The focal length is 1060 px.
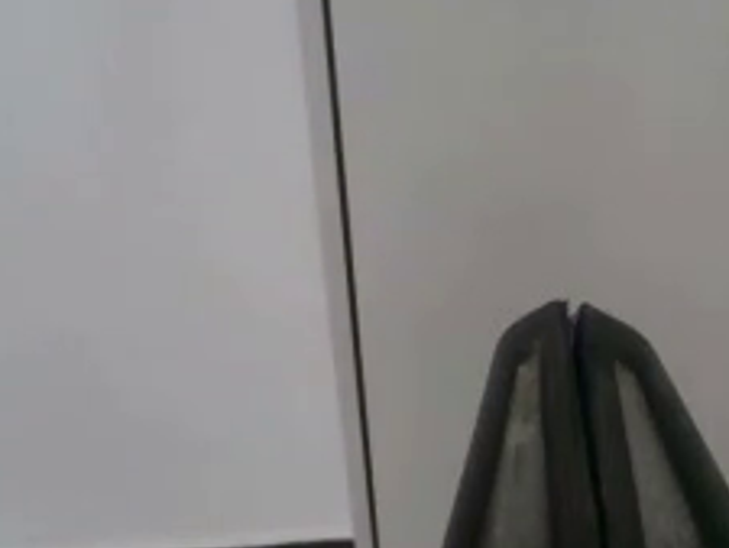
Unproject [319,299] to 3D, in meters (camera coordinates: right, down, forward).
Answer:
(-0.033, 0.022, 0.846)

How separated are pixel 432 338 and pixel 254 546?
568 mm

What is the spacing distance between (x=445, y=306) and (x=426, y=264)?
25 mm

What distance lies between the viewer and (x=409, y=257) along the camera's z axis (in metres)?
0.466

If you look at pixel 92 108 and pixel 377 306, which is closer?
pixel 377 306

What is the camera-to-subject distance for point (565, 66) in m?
0.422

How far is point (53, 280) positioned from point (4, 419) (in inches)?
6.02

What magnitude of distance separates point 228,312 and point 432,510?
13.41 inches

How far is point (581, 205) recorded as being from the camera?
0.460m

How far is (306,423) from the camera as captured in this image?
3.018ft

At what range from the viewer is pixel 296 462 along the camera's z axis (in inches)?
37.29

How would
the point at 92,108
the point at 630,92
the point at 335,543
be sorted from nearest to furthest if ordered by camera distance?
the point at 630,92 → the point at 92,108 → the point at 335,543

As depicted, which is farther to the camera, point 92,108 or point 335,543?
point 335,543

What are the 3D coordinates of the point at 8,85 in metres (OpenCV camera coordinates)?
(-0.232, -0.122, 0.750)

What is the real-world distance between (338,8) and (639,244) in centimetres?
17.2

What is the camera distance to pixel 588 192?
456 millimetres

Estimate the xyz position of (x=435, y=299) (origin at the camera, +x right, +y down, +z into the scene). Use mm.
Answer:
(33, 12, 481)

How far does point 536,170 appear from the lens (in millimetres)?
447

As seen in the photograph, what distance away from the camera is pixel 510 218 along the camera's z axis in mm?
460

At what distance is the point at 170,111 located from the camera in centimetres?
75.9

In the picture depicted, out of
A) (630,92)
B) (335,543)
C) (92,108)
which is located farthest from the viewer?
(335,543)
